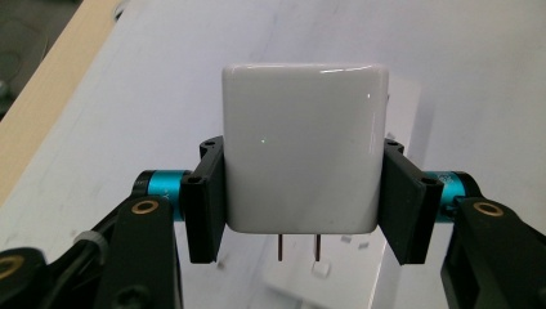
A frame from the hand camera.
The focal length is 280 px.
How far from the spot at pixel (x=59, y=19) is the spot at pixel (x=164, y=227)?
(A) 85.7 cm
(B) 120.5 cm
(C) 169.5 cm
Answer: C
farther from camera: the spot at pixel (x=39, y=168) or the spot at pixel (x=59, y=19)?
(A) the spot at pixel (x=59, y=19)
(B) the spot at pixel (x=39, y=168)
Answer: A
Of the spot at pixel (x=209, y=164) and the spot at pixel (x=188, y=159), which has the smaller depth?
(A) the spot at pixel (x=209, y=164)
(B) the spot at pixel (x=188, y=159)
Answer: A
Kindly provide the distance between the spot at pixel (x=223, y=192) and the spot at pixel (x=209, y=164).
(A) 1.2 cm
(B) 2.6 cm
(C) 5.6 cm
Answer: A
What's the straight distance from the spot at pixel (x=39, y=168) over to the spot at pixel (x=320, y=160)?
(A) 35.0 cm
(B) 10.8 cm
(C) 15.9 cm
(D) 23.6 cm
Answer: A
What is the depth separation between the spot at pixel (x=164, y=227) and the spot at pixel (x=320, y=160), the farther of the two?
(A) 2.1 cm
(B) 18.4 cm
(C) 4.4 cm
(D) 9.0 cm
Answer: A
Report the depth value at the spot at pixel (x=223, y=192).
(A) 19.5 cm
(B) 13.1 cm
(C) 29.0 cm
(D) 8.8 cm
Answer: D
